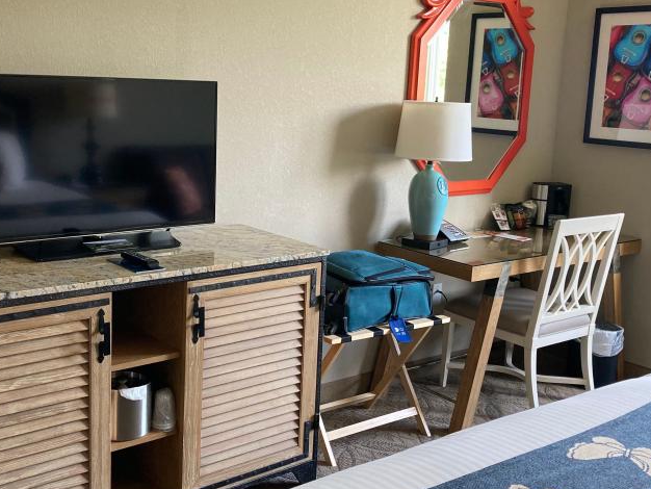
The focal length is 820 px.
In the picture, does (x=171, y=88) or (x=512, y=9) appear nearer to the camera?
(x=171, y=88)

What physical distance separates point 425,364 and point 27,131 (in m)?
2.40

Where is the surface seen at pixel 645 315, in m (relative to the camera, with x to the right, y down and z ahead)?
(1.52, 0.34, 4.06)

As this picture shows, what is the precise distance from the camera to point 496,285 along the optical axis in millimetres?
3319

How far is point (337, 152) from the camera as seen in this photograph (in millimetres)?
3408

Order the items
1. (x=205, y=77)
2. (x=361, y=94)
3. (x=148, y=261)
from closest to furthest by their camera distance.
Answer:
(x=148, y=261), (x=205, y=77), (x=361, y=94)

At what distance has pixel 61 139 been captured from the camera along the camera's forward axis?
2356 mm

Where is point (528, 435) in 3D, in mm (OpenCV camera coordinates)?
(434, 408, 1808)

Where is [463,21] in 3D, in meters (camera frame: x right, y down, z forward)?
(0.62, -1.01, 3.76)

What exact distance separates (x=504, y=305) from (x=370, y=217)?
0.67 m

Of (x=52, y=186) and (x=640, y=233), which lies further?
(x=640, y=233)

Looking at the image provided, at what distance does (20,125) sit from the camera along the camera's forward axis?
7.43 ft

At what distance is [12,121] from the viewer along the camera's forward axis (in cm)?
225

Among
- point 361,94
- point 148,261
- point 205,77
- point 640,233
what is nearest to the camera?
point 148,261

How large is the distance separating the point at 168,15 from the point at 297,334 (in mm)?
1173

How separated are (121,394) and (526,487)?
127cm

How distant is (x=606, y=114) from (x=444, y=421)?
175 cm

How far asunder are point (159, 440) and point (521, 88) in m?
2.52

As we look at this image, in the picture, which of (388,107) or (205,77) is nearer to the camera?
(205,77)

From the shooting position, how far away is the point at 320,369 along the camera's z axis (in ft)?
9.38

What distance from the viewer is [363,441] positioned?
10.7 ft

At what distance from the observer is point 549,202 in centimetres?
424

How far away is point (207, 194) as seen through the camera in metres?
2.76
